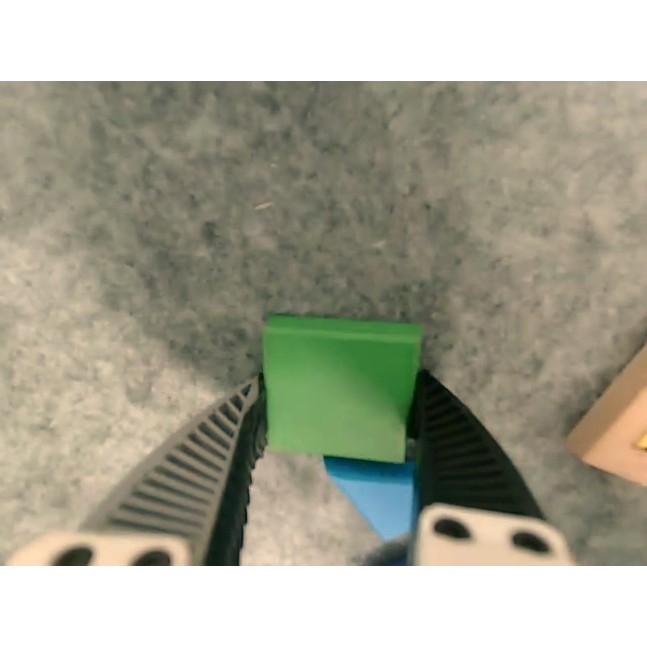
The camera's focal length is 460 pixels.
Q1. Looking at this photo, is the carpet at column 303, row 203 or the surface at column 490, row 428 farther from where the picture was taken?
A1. The surface at column 490, row 428, it's more distant.

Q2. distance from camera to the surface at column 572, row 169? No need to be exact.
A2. That's 104mm.

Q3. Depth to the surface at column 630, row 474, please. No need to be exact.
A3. Estimated at 130mm.

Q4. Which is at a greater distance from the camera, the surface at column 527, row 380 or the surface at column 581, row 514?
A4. That would be the surface at column 581, row 514.

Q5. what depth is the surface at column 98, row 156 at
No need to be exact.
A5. About 103mm.

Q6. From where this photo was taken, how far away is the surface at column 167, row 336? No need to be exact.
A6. The depth is 122mm.

